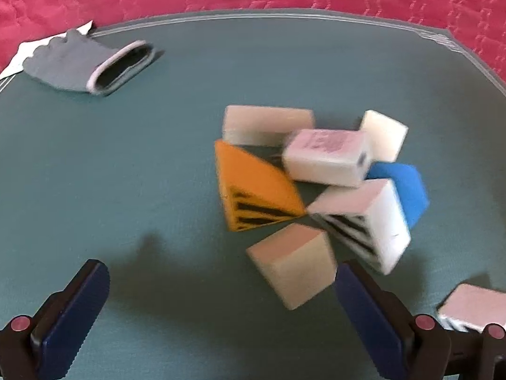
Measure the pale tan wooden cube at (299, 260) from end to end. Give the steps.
Physical span ≈ 3.3 cm
Endpoints: (268, 281), (329, 240)
Span in pixels = √((329 − 268)² + (281 − 240)²) = 73 px
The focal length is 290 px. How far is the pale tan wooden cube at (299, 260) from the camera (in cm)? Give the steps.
Depth = focal length × physical span ÷ span in pixels = 290 × 3.3 ÷ 73 = 13.1 cm
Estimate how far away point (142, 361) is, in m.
0.108
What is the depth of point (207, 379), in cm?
10.3
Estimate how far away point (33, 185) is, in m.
0.181
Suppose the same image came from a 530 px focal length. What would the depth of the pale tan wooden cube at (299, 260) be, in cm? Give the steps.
Depth = focal length × physical span ÷ span in pixels = 530 × 3.3 ÷ 73 = 24.0 cm
